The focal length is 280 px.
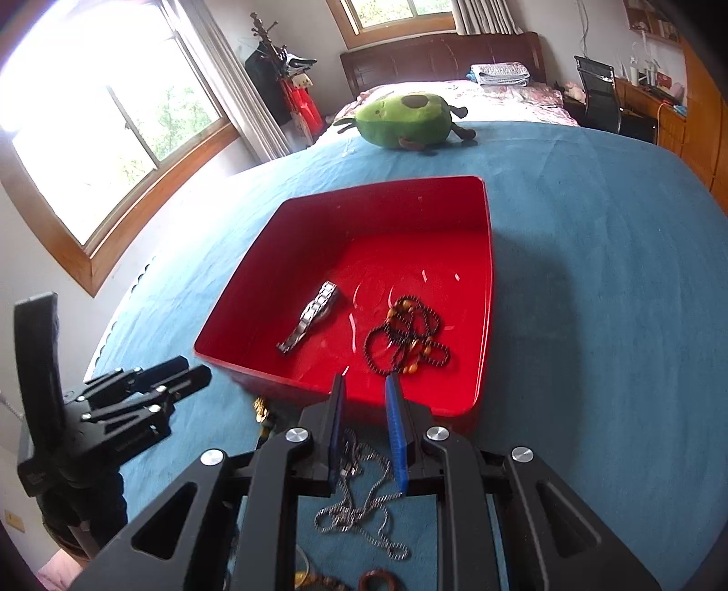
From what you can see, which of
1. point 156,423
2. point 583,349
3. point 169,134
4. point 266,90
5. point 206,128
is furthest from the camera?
point 266,90

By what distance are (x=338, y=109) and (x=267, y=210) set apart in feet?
7.83

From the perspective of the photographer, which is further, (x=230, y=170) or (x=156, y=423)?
(x=230, y=170)

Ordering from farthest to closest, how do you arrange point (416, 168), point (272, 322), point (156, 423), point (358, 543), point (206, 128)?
point (206, 128) → point (416, 168) → point (272, 322) → point (358, 543) → point (156, 423)

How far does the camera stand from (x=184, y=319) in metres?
0.38

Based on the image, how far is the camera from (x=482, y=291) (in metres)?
0.24

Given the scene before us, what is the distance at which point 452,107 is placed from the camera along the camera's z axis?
0.42 m

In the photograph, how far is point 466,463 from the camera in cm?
6.3

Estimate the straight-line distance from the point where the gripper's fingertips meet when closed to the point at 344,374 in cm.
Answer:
11.3

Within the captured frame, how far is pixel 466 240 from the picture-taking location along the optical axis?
0.928 feet

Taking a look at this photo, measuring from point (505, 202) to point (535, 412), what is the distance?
25.0 cm

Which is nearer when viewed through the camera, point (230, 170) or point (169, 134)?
point (169, 134)

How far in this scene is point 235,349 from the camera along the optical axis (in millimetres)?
278

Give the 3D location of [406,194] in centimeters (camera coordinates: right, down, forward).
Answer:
(4.7, -12.4, 28.1)

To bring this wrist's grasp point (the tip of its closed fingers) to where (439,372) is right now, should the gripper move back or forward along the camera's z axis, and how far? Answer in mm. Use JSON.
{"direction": "forward", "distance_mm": 83}

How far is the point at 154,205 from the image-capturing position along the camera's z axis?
1.14 m

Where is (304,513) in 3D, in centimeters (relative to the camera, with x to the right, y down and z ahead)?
(-4.7, 16.4, 17.6)

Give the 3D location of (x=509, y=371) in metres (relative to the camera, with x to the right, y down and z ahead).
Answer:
(0.114, 0.048, 0.192)

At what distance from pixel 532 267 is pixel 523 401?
13.2 cm

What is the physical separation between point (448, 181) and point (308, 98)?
88.96 inches

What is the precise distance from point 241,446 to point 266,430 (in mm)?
37

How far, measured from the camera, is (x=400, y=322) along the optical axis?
24.6 cm

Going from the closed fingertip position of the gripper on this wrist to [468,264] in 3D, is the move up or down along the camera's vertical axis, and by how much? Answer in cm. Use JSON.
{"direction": "up", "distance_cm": 8.1}

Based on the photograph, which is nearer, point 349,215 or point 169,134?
point 349,215

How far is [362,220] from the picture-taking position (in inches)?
12.89

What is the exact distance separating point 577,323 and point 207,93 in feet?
7.56

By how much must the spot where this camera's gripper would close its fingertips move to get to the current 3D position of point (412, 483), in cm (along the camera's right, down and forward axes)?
(1.2, 1.1, -6.4)
